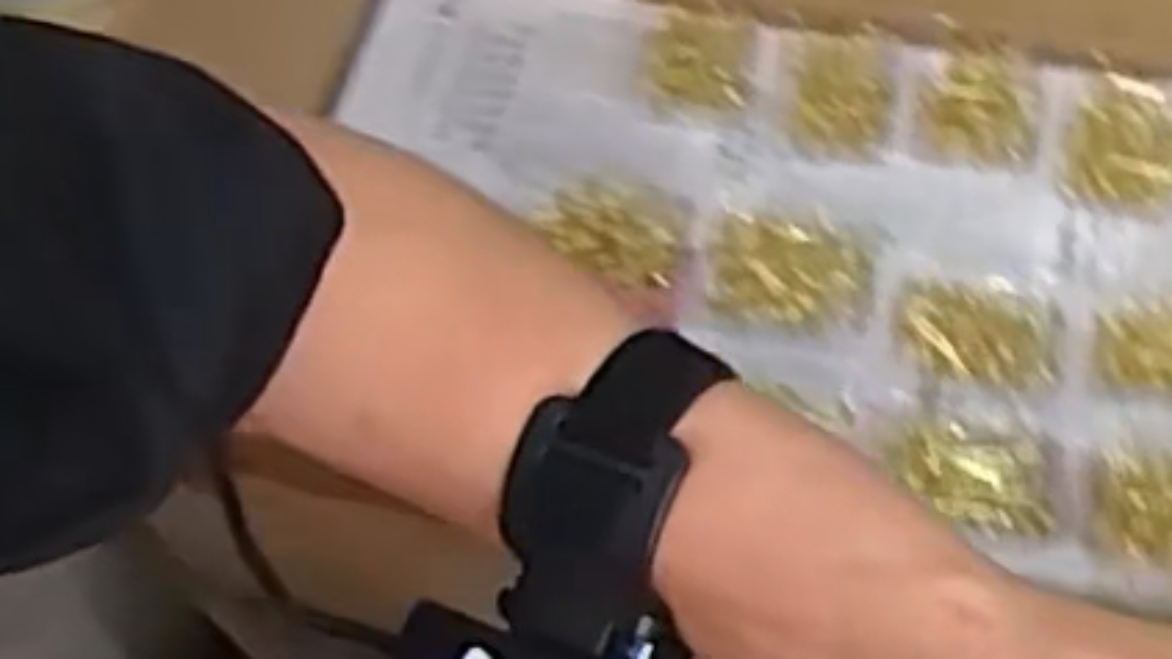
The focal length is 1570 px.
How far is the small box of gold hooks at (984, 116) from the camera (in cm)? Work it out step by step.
Edge pixels: (914, 108), (1038, 108)
Real span ≈ 5.7 cm
Span in the image = 1038 − 914 = 124 px
Distance from the camera = focal length × real span / span in the image = 1570 × 5.7 / 124 = 72.2 cm
